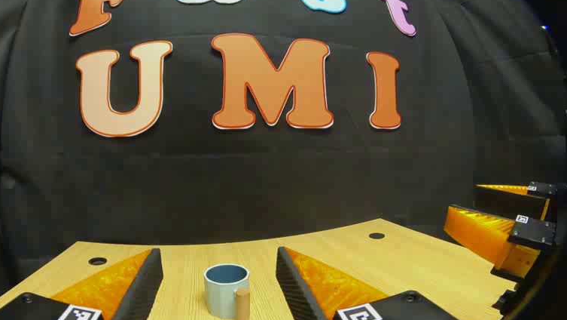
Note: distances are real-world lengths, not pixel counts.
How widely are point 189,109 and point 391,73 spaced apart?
0.836 m

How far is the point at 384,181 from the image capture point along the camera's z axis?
919 millimetres

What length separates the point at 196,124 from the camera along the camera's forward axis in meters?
0.705

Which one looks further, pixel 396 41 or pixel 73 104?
pixel 396 41

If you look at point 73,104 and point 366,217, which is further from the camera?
point 366,217

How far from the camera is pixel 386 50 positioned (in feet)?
2.940

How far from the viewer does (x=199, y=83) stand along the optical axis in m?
0.691

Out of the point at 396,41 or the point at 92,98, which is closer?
the point at 92,98

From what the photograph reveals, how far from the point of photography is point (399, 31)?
3.045 ft

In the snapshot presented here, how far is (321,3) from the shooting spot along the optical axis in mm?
811

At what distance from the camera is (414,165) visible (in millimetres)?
970

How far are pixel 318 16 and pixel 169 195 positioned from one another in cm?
94.6

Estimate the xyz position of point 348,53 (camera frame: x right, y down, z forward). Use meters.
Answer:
(0.283, -0.463, 0.855)

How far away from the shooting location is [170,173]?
0.691 meters

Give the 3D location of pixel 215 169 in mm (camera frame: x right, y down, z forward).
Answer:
(-212, 34, 735)

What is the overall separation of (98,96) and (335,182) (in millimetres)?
886

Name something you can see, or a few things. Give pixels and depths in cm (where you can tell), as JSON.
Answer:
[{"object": "pale blue cup", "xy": [226, 290], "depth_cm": 35.7}, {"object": "wooden desktop", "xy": [416, 273]}]

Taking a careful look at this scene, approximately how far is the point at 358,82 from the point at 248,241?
0.778 metres
